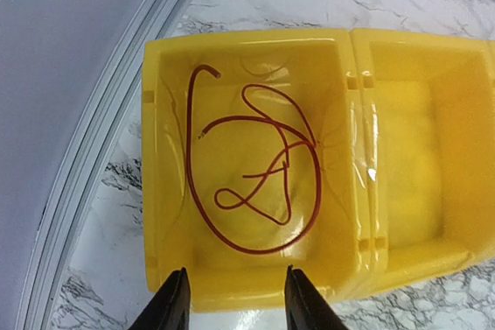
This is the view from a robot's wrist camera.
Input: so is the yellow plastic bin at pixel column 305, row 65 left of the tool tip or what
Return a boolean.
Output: False
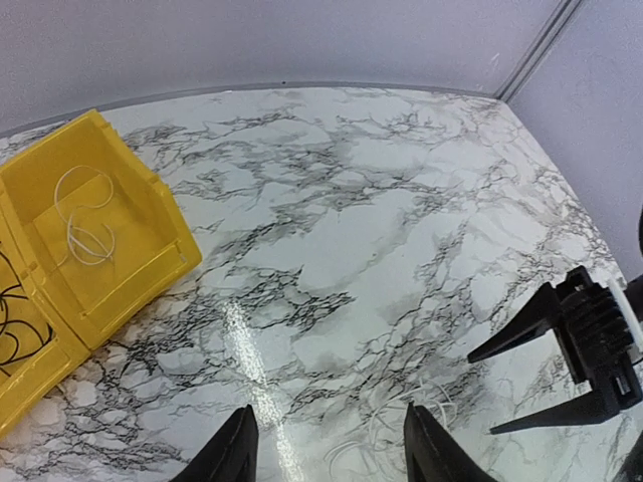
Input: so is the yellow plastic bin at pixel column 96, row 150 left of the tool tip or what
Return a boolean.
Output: True
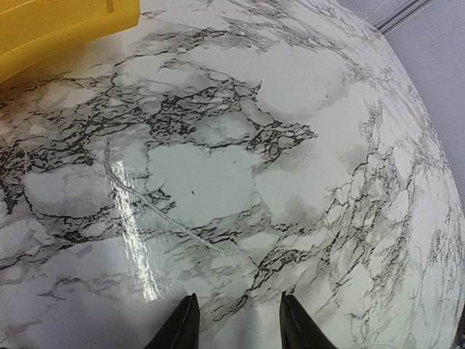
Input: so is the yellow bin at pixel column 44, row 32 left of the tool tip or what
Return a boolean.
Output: True
